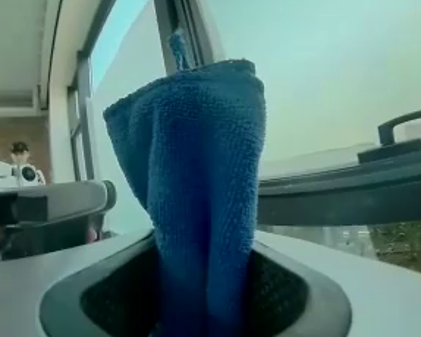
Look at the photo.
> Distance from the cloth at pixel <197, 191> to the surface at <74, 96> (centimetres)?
Approximately 324.7cm.
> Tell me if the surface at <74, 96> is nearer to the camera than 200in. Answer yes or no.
Yes
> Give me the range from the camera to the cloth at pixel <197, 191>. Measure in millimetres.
It's about 80mm away.
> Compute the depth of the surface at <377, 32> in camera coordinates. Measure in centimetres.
Looks like 35.3cm.
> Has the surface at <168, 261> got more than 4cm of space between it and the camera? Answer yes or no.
Yes
